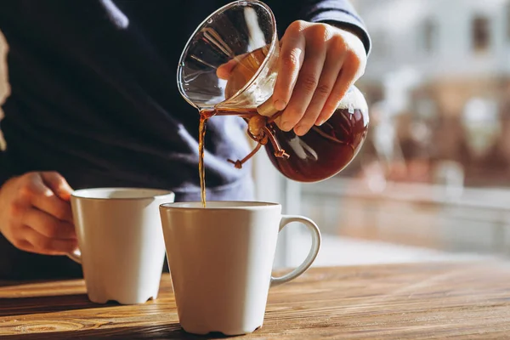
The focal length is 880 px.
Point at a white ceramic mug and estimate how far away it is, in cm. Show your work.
Pixel: (226, 261)
Opposite edges: (187, 331), (258, 203)
Apparent size = sqrt((258 - 187)^2 + (331 - 203)^2) = 146 px
Real size: about 10.7 cm
Depth = focal length * real size / apparent size = 880 * 10.7 / 146 = 64.5 cm
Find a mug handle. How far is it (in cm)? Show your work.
Pixel: (310, 254)
Opposite edges: (289, 280), (308, 218)
Apparent size = sqrt((308 - 289)^2 + (280 - 218)^2) = 65 px
Real size: about 5.2 cm
Depth = focal length * real size / apparent size = 880 * 5.2 / 65 = 70.4 cm
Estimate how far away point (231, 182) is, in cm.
96.4
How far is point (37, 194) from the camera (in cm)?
79.3
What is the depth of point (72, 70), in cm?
93.3
